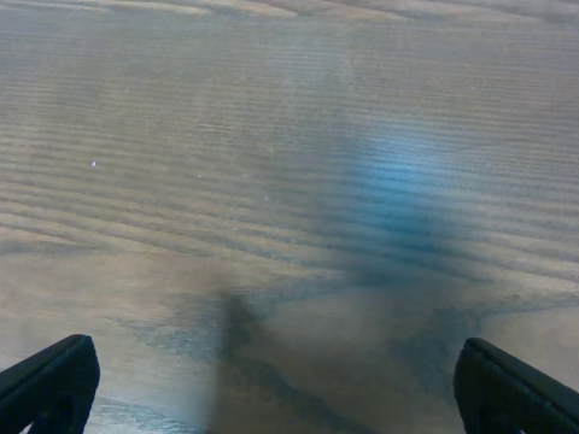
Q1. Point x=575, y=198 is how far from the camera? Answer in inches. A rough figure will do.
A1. Roughly 8 in from the viewpoint.

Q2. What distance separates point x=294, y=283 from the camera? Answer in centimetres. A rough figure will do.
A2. The camera is 19 cm from point x=294, y=283.

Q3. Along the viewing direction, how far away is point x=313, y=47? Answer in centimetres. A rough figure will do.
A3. 25 cm from the camera.

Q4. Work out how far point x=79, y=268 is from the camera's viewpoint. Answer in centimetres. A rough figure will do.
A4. Roughly 19 cm.

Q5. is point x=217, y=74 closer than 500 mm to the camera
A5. yes

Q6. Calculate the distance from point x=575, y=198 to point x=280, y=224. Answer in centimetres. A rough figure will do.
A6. 15 cm

